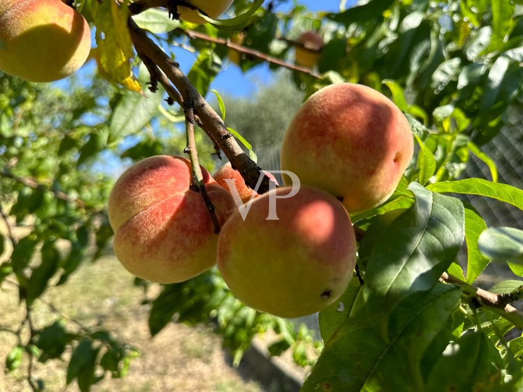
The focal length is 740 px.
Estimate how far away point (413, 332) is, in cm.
37.0
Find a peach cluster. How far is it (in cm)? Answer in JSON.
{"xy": [276, 221], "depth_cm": 35.5}
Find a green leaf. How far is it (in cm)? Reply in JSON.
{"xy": [414, 250], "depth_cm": 36.8}
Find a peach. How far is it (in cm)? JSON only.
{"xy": [288, 253], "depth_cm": 34.9}
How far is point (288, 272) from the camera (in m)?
0.35
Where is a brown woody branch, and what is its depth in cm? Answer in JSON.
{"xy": [199, 108], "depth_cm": 43.3}
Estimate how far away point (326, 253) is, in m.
0.35
